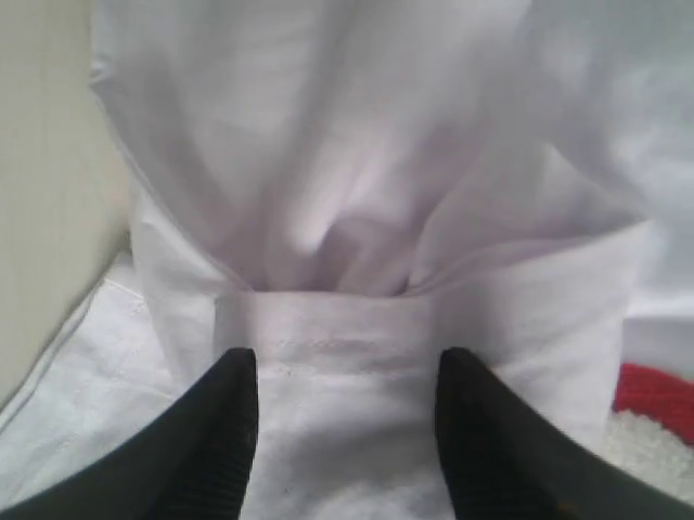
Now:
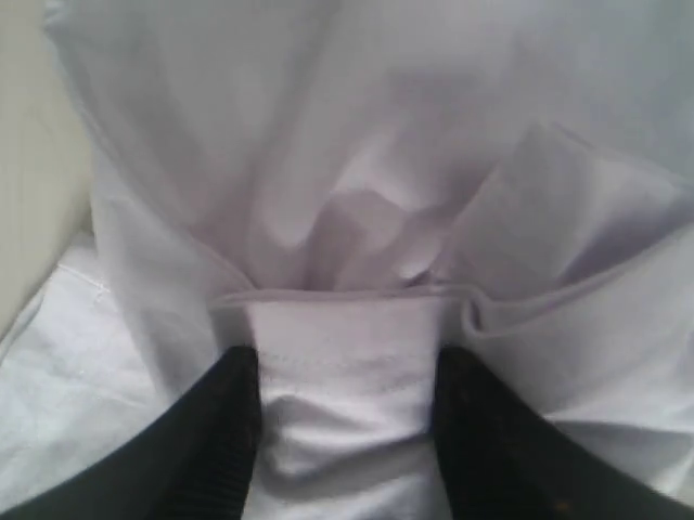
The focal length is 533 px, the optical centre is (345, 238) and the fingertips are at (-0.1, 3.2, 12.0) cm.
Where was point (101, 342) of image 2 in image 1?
[139, 345]
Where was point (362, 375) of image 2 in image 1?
[356, 366]
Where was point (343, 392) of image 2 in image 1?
[339, 381]
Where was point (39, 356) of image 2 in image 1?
[84, 359]
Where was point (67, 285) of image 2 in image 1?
[112, 297]
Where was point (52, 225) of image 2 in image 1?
[94, 246]
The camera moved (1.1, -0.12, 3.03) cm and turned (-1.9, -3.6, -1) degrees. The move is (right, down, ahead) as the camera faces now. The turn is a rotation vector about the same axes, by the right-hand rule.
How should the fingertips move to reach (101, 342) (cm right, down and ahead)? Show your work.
Same point in image 1: (139, 345)
Lens distortion: small
Corrected for the turn = (139, 345) rotated by (1.9, 3.6, 1) degrees = (176, 321)
Disparity in x = 176 − 101 = 75 px
Pixels from centre = 176 − 345 = -169 px
Depth = (focal length × move right − pixels from centre × move ahead) ÷ disparity = (533 × 1.1 − (-169) × 3.03) ÷ 75 = (586.3 − (-512.07)) ÷ 75 = 1098.37 ÷ 75 = 14.6 cm
Right of the camera = (x − centre x) × depth ÷ focal length = (101 − 345) × 14.6 ÷ 533 = -6.7 cm
Down from the camera = (y − centre y) × depth ÷ focal length = (342 − 238) × 14.6 ÷ 533 = 2.8 cm
From the fingertips = (right, down, depth) − fingertips = (-6.7, 2.8, 14.6) − (-0.1, 3.2, 12.0) = (-6.6, -0.4, 2.6) cm
Between the fingers? no
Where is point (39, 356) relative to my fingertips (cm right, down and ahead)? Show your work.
Same point in image 1: (84, 359)
Lens distortion: small
Corrected for the turn = (84, 359) rotated by (1.9, 3.6, 1) degrees = (124, 333)
Disparity in x = 124 − 39 = 85 px
Pixels from centre = 124 − 345 = -221 px
Depth = (focal length × move right − pixels from centre × move ahead) ÷ disparity = (533 × 1.1 − (-221) × 3.03) ÷ 85 = (586.3 − (-669.63)) ÷ 85 = 1255.93 ÷ 85 = 14.8 cm
Right of the camera = (x − centre x) × depth ÷ focal length = (39 − 345) × 14.8 ÷ 533 = -8.5 cm
Down from the camera = (y − centre y) × depth ÷ focal length = (356 − 238) × 14.8 ÷ 533 = 3.3 cm
From the fingertips = (right, down, depth) − fingertips = (-8.5, 3.3, 14.8) − (-0.1, 3.2, 12.0) = (-8.4, 0.1, 2.8) cm
Between the fingers? no
